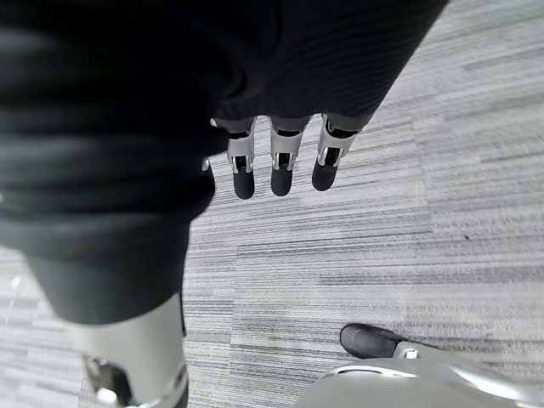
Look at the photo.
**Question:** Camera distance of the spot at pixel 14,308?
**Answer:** 100 cm

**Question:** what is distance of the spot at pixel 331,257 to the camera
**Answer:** 60 cm

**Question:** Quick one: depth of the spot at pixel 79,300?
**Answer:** 5 cm

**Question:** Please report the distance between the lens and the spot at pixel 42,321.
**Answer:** 91 cm

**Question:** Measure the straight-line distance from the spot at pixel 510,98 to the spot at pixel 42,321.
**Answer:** 152 cm

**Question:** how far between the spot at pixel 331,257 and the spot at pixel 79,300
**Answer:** 58 cm

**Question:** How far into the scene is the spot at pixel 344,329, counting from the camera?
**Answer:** 54 cm

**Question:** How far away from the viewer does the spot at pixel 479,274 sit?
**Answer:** 49 cm

